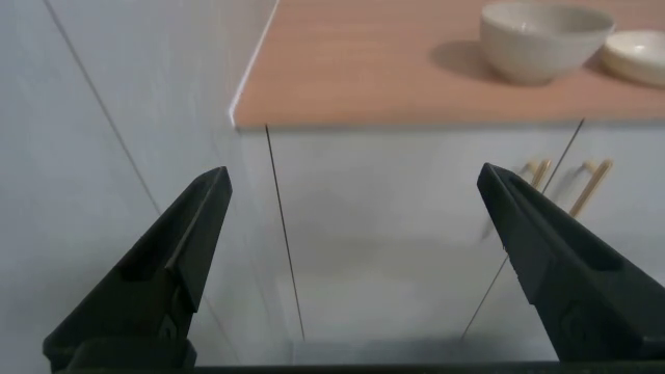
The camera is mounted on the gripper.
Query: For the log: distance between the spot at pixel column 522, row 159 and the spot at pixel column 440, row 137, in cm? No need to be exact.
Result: The spot at pixel column 440, row 137 lies at a distance from the spot at pixel column 522, row 159 of about 12 cm.
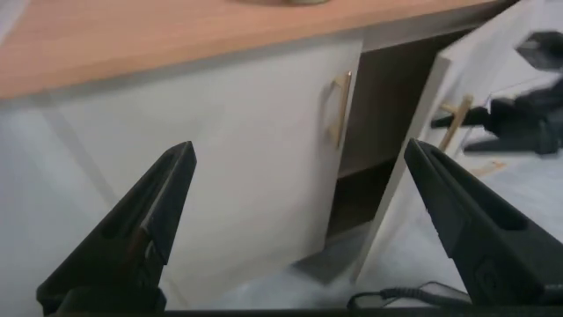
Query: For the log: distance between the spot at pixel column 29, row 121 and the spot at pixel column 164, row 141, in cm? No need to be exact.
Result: The spot at pixel column 164, row 141 lies at a distance from the spot at pixel column 29, row 121 of about 13 cm.
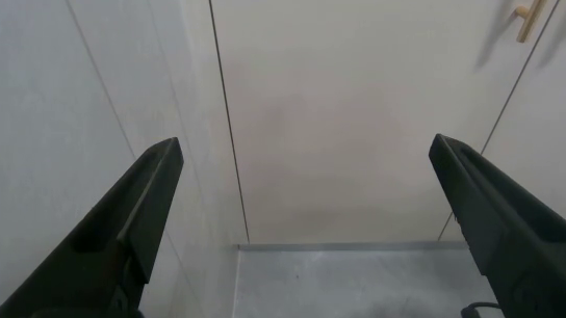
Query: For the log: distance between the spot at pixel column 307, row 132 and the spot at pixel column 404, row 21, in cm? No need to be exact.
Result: The spot at pixel column 404, row 21 lies at a distance from the spot at pixel column 307, row 132 of about 19 cm.
